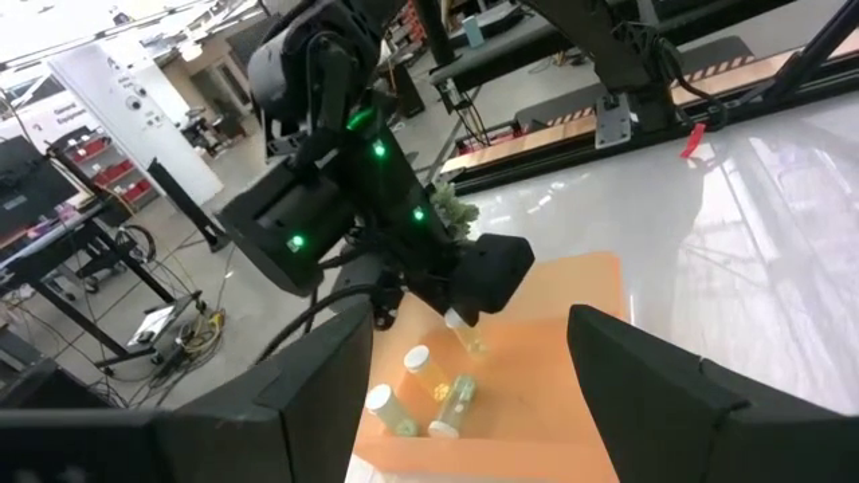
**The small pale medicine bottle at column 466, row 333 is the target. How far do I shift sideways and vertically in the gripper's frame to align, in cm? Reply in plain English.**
In the tool frame, pointing the fingers straight at the small pale medicine bottle at column 466, row 333 calls for a shift of 2.1 centimeters right and 16.6 centimeters down.

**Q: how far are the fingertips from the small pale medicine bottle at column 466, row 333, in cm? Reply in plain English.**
The separation between the fingertips and the small pale medicine bottle at column 466, row 333 measures 31.5 centimeters.

